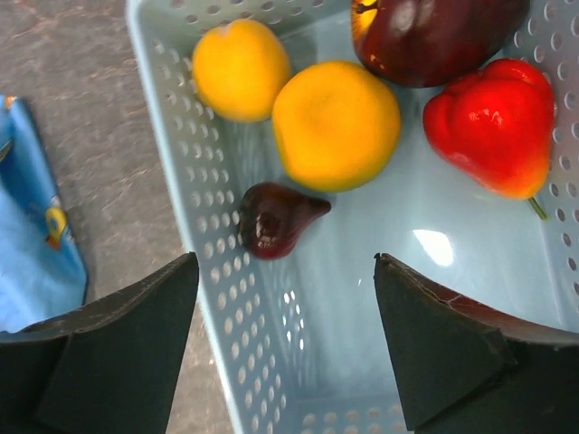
Sliding the orange fruit seen at (335,122) over to the large dark maroon fruit seen at (434,36) would move it in the image in this vertical direction: up.
Toward the red fruit seen at (493,122), the large dark maroon fruit seen at (434,36) must move in the image in this vertical direction: down.
Since the small maroon fruit seen at (276,217) won't move, the red fruit seen at (493,122) must go to the left in the image to meet it.
The horizontal direction the small maroon fruit seen at (276,217) must move in the image to reach the large dark maroon fruit seen at (434,36) is right.
Moving the large dark maroon fruit seen at (434,36) over to the orange fruit seen at (335,122) requires a horizontal shift in the frame to the left.
With the yellow fruit seen at (240,68) as the reference, the large dark maroon fruit seen at (434,36) lies to the right in the picture.
